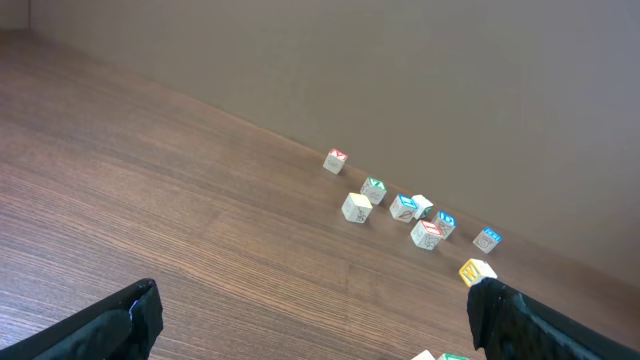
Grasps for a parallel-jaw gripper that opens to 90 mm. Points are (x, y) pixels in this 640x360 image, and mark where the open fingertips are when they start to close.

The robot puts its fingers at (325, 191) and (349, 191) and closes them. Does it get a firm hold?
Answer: No

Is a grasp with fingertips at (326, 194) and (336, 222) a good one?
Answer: No

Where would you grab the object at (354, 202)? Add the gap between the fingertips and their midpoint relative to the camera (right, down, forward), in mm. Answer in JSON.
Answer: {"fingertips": [[341, 201], [366, 224]], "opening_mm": 51, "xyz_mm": [48, 47, 479]}

